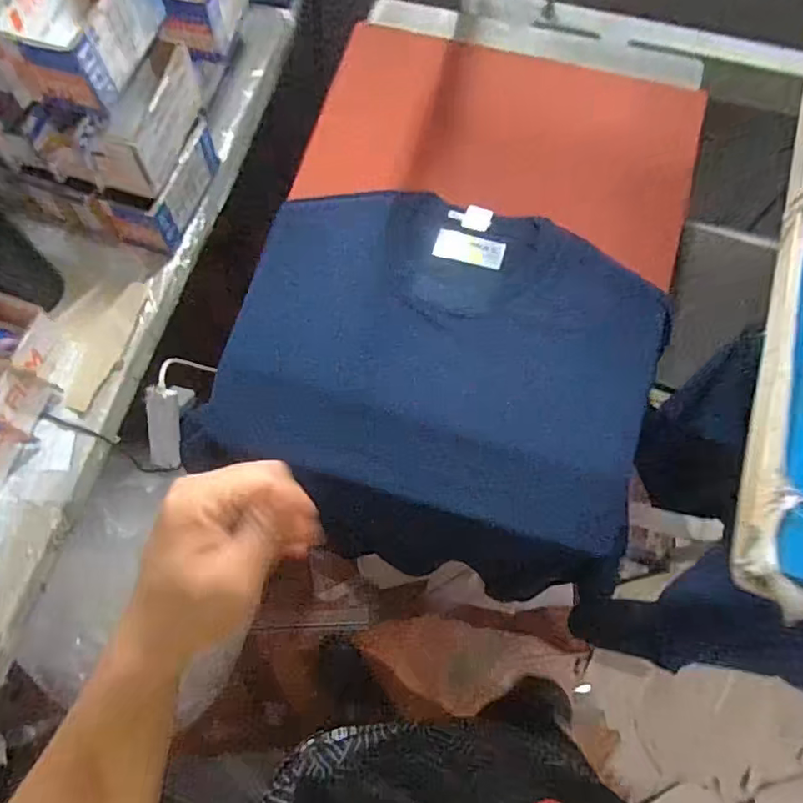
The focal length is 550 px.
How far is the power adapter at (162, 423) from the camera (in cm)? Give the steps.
Endpoints: (161, 387), (167, 471)
Physical size ≈ 12.0 cm
Size in the image = √((167 - 161)² + (471 - 387)²) = 84 px
Depth = focal length × physical size / size in the image = 550 × 12.0 / 84 = 78.6 cm
